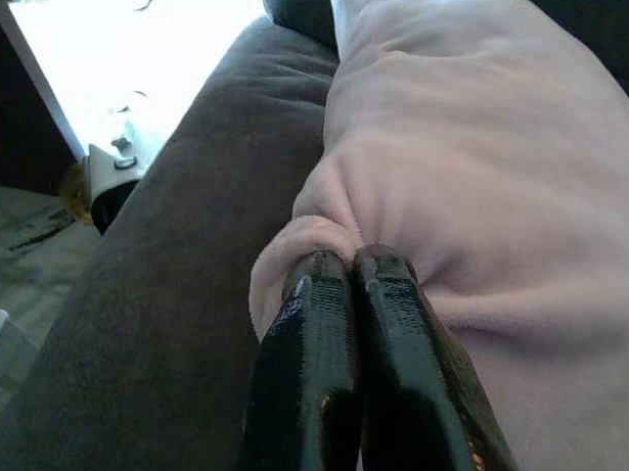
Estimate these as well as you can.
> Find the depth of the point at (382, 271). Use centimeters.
It's roughly 7.8 centimeters from the lens.
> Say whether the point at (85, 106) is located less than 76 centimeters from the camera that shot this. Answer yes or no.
no
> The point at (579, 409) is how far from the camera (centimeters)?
Somewhere near 9.4 centimeters.
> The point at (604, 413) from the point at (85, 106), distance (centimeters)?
roughly 113.1 centimeters
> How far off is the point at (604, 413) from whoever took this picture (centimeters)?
I'd estimate 9.3 centimeters.
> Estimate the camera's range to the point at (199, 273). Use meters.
I'd estimate 0.251 meters.
